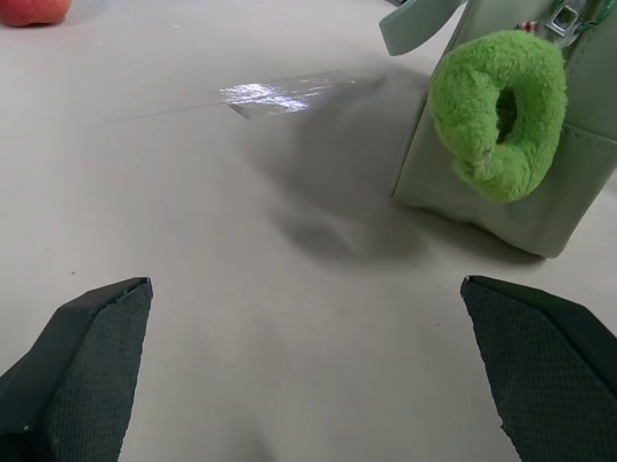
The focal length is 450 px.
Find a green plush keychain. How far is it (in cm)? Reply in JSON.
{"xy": [510, 72], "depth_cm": 16.8}
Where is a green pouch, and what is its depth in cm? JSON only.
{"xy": [538, 223], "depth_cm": 21.8}
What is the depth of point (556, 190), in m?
0.206
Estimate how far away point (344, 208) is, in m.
0.253
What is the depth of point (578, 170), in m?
0.198
